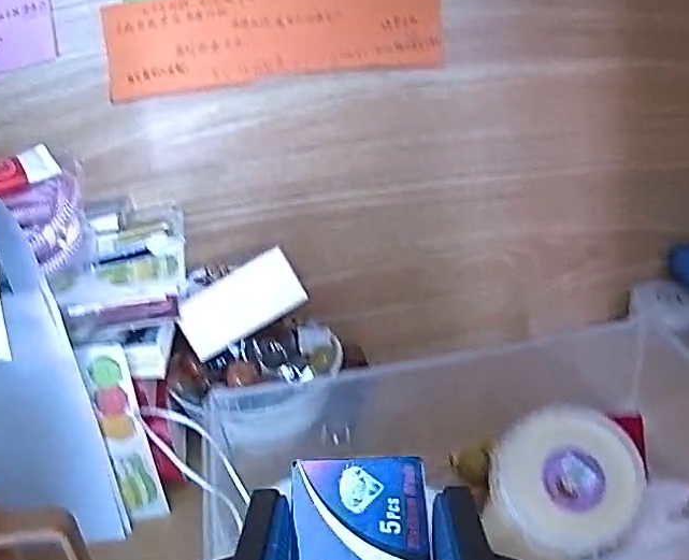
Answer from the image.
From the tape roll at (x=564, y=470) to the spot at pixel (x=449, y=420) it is 10.8 centimetres.
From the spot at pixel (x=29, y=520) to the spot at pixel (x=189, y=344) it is 16.9 centimetres.
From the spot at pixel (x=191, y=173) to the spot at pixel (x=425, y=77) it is 16.0 centimetres.
